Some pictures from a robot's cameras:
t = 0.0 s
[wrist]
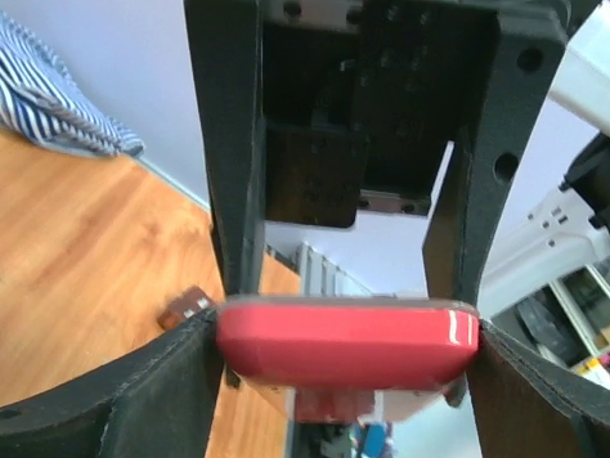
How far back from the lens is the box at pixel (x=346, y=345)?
It's about 114 millimetres away.
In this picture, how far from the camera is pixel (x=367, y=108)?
Depth: 173 millimetres.
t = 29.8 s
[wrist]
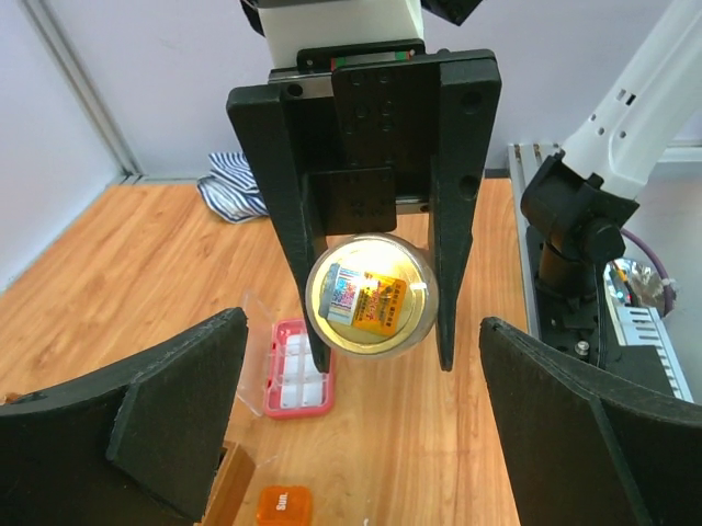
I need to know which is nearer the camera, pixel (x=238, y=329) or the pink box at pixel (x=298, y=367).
It looks like pixel (x=238, y=329) is nearer.
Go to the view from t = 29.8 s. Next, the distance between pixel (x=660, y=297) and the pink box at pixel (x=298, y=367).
I get 385 millimetres.
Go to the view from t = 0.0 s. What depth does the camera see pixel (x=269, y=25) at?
That's 164 millimetres.
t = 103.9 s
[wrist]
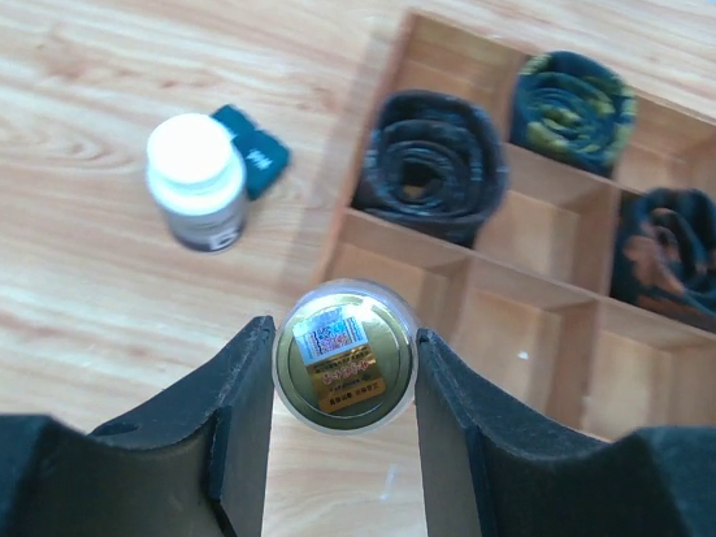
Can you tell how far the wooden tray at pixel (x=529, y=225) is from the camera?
The wooden tray at pixel (x=529, y=225) sits about 368 millimetres away.
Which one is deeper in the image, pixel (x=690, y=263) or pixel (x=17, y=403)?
Pixel (x=690, y=263) is more distant.
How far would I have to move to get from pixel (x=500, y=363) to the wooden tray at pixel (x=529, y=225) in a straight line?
It's about 105 millimetres.
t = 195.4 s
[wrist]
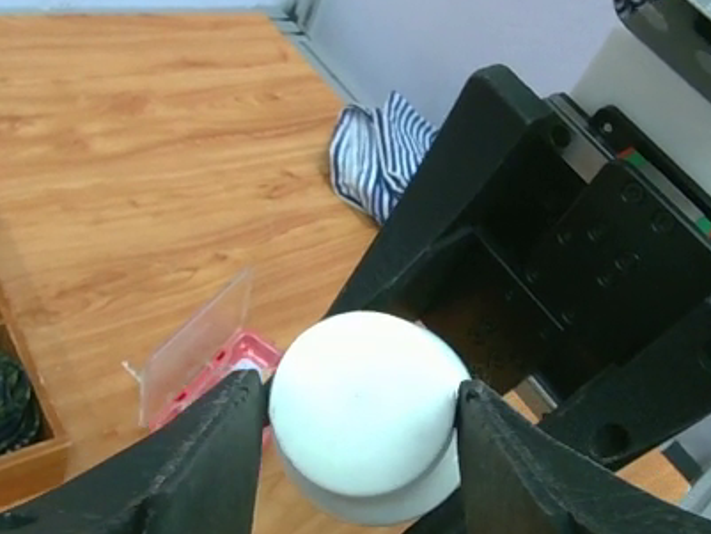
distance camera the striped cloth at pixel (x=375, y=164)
Approximately 684 millimetres.
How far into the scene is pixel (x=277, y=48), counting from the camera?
Somewhere near 820 millimetres.
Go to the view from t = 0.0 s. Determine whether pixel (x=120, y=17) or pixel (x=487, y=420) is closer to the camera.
Going with pixel (x=487, y=420).
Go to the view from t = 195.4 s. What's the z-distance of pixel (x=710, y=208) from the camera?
About 167 millimetres from the camera.
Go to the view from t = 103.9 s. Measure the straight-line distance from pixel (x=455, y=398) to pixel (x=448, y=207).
Roughly 235 millimetres.
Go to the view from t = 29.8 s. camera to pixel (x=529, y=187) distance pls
Around 407 millimetres.
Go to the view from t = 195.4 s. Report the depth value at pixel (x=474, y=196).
I'd say 180 millimetres.
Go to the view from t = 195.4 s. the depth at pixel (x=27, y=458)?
I'd estimate 350 millimetres.
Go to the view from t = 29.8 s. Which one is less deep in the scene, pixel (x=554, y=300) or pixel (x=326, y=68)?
Pixel (x=326, y=68) is closest.
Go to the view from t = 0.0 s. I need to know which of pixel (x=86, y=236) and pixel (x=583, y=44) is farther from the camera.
I'd go with pixel (x=86, y=236).
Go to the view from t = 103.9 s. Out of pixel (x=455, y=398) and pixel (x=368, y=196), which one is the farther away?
Pixel (x=368, y=196) is farther.
